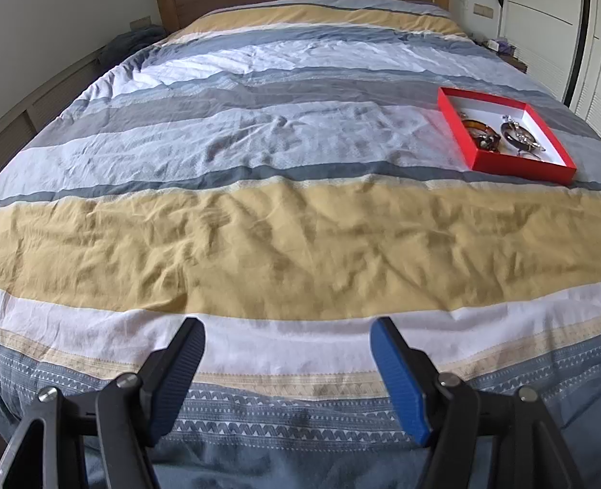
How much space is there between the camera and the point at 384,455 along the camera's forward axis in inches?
6.13

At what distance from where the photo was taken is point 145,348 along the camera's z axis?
0.724ft

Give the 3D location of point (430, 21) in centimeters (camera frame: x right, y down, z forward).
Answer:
(69.9, -116.0, 110.4)

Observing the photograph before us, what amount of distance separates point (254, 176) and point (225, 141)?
0.333ft

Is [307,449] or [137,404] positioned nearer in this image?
[137,404]

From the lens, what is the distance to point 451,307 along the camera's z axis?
226mm

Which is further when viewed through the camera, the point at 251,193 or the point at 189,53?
the point at 189,53

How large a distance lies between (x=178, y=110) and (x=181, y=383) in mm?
575

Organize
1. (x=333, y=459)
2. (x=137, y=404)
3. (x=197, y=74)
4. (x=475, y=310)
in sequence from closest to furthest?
(x=137, y=404) → (x=333, y=459) → (x=475, y=310) → (x=197, y=74)

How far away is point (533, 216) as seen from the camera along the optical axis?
0.287m

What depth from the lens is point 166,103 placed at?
55.7 centimetres

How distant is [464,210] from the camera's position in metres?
0.301

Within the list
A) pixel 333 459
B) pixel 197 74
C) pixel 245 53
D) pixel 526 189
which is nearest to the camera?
pixel 333 459

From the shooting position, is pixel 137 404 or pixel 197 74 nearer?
pixel 137 404

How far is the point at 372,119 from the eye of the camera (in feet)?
1.424

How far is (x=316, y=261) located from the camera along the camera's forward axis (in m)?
0.266

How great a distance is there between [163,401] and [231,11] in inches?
66.56

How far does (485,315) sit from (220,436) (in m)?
0.231

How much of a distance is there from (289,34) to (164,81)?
0.549 meters

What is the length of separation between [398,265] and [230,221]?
0.174 metres

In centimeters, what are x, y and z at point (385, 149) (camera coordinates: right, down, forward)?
(11.6, -12.8, 37.5)

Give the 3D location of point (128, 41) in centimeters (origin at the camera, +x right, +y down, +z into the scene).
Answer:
(-107.0, -129.0, 129.7)

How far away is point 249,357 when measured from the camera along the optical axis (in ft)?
0.706
